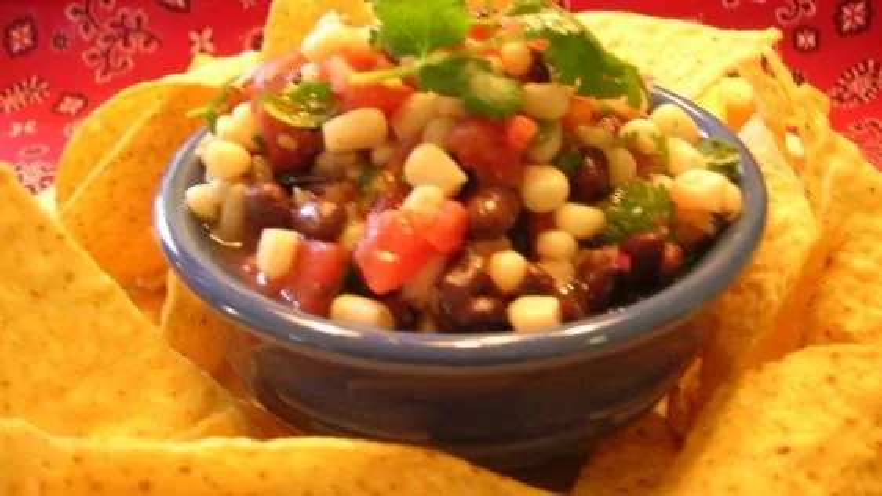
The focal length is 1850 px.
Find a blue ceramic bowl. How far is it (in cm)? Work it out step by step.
Pixel: (462, 368)
Opposite edges: (226, 349), (697, 349)
Size in pixels = 697 - 226 = 471 px
True size ~ 8.6 cm
Depth = focal length * true size / size in pixels = 1850 * 8.6 / 471 = 33.8 cm
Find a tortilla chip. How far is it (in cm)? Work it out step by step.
Pixel: (763, 273)
Opposite edges: (703, 402), (769, 132)
Size in pixels = sqrt((769 - 703)**2 + (402 - 132)**2) = 278 px
True size ~ 5.6 cm
Depth = focal length * true size / size in pixels = 1850 * 5.6 / 278 = 37.3 cm
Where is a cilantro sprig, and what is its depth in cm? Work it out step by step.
Pixel: (473, 85)
Opposite edges: (421, 66), (520, 102)
Size in pixels = sqrt((520 - 421)**2 + (102 - 66)**2) = 105 px
True size ~ 1.9 cm
Depth = focal length * true size / size in pixels = 1850 * 1.9 / 105 = 33.5 cm
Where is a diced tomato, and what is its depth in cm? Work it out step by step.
Pixel: (391, 250)
Opposite edges: (372, 291), (410, 215)
Size in pixels = sqrt((410 - 372)**2 + (291 - 215)**2) = 85 px
True size ~ 1.5 cm
Depth = focal length * true size / size in pixels = 1850 * 1.5 / 85 = 32.6 cm
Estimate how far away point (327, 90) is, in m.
0.36
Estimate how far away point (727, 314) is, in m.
0.37
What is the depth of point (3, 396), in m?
0.34
